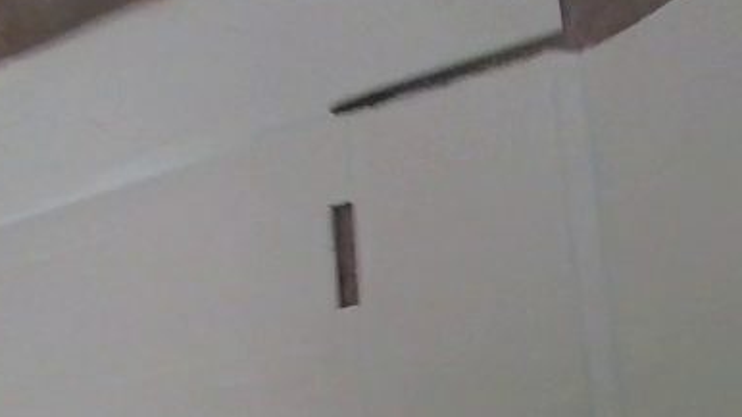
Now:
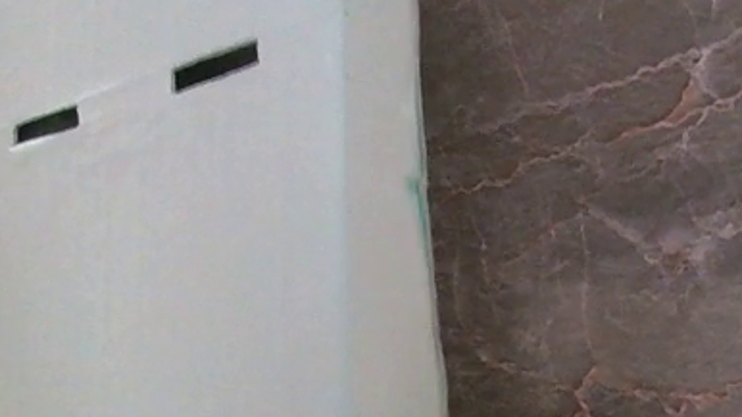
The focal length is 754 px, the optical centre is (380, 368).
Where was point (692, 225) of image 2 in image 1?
out of view
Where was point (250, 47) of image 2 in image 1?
out of view
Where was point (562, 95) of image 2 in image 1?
out of view
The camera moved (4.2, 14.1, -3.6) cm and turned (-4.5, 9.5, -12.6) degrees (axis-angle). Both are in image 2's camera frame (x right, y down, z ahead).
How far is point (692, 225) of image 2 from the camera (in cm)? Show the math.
Same point in image 1: out of view, so can't triangulate
Depth ~ 12.4 cm
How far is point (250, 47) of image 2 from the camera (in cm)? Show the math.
Same point in image 1: out of view, so can't triangulate
Depth ~ 14.0 cm
